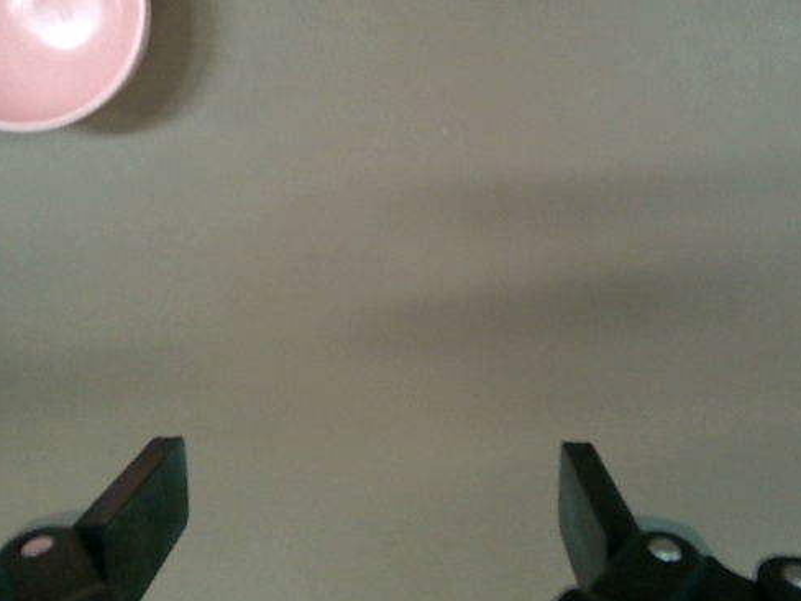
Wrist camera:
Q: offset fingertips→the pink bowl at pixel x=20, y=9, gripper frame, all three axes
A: Left: 0.219 m, up: 0.161 m and forward: 0.223 m
